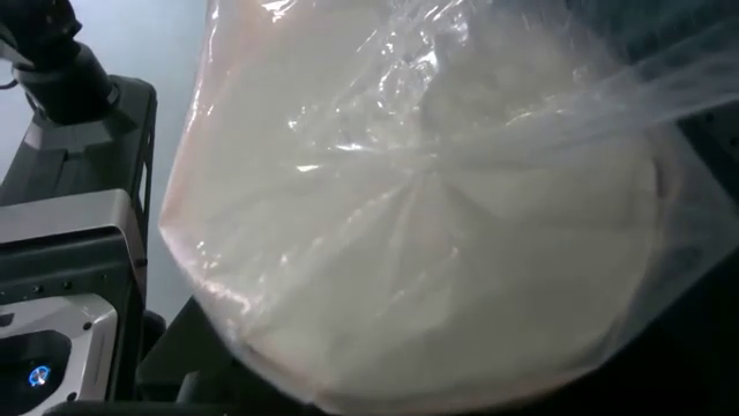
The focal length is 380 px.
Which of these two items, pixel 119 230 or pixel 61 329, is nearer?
pixel 61 329

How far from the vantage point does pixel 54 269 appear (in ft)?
1.222

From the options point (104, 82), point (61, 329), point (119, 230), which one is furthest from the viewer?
point (104, 82)

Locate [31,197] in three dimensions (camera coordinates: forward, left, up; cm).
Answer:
(41.3, 36.9, 1.2)

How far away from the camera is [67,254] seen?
0.380 m

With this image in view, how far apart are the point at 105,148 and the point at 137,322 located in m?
0.221

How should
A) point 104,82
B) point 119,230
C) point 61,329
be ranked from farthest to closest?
1. point 104,82
2. point 119,230
3. point 61,329

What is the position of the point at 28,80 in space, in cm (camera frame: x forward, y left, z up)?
(42.6, 38.4, 14.3)

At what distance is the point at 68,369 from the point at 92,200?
0.177 metres

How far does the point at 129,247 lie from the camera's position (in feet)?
1.296

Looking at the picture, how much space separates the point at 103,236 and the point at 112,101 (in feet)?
0.636

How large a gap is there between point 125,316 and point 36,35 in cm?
32.0

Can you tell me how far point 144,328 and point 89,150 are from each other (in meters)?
0.230

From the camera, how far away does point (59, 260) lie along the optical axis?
377 mm

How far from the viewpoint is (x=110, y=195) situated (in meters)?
0.409

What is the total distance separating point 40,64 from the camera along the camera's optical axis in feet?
1.386

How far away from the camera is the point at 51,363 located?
317 mm

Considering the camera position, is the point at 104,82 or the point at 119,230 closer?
the point at 119,230

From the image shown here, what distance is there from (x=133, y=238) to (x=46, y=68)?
221mm

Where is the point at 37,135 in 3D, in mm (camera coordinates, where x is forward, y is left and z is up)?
(452, 397, 86)

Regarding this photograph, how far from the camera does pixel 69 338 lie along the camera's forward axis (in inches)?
12.89

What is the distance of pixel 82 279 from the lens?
1.219 feet

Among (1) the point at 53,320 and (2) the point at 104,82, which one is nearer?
(1) the point at 53,320
